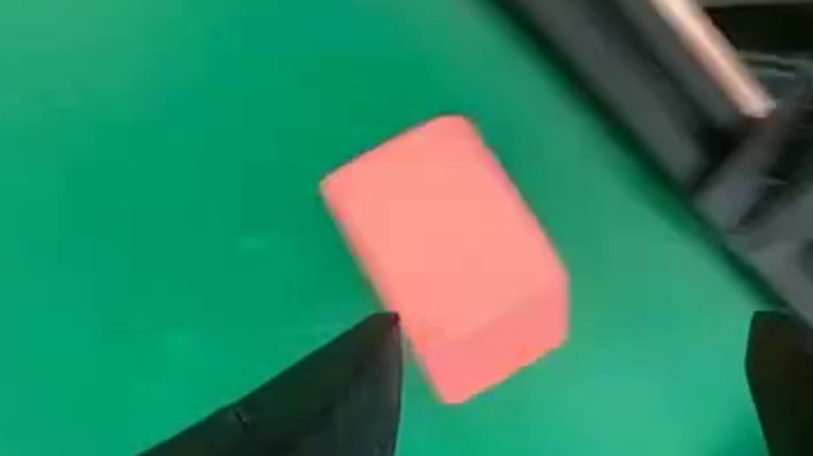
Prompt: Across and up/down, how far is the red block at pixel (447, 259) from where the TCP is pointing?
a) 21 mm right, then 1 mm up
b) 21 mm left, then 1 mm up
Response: b

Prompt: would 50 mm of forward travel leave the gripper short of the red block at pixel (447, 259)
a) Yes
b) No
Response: b

